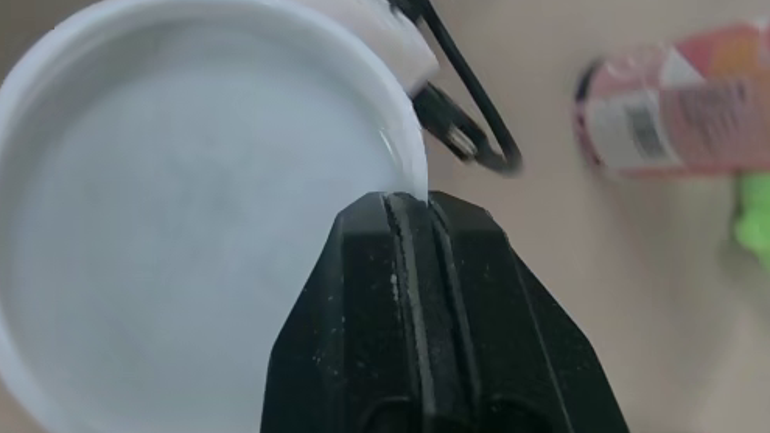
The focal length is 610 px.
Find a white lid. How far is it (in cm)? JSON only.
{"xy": [171, 153], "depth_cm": 10.4}
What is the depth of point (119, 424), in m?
0.090
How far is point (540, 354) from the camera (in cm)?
6.1
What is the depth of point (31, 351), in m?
0.088
